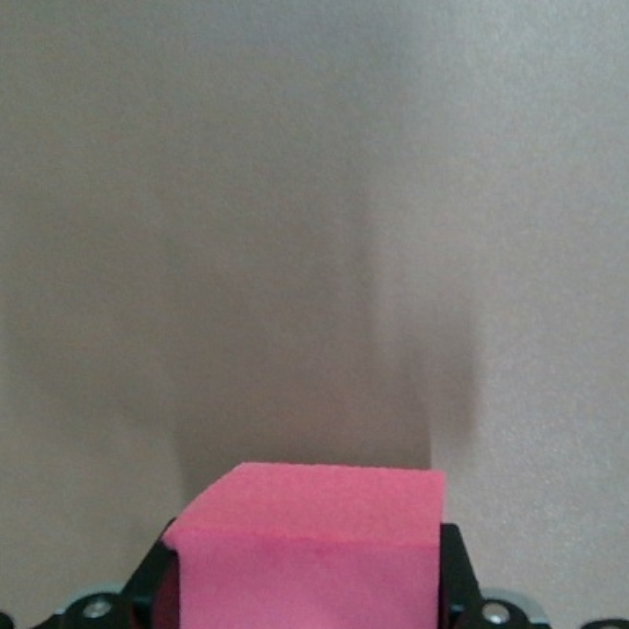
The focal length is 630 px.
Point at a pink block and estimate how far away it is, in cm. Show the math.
Pixel: (310, 563)
Edges: (181, 590), (436, 593)
Span in the image = sqrt((436 - 181)^2 + (593 - 590)^2) = 255 px
Actual span: about 5.5 cm
Depth = focal length * actual span / span in the image = 630 * 5.5 / 255 = 13.6 cm
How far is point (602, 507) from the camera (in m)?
0.190
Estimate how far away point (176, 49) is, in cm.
19.0
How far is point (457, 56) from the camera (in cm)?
18.4
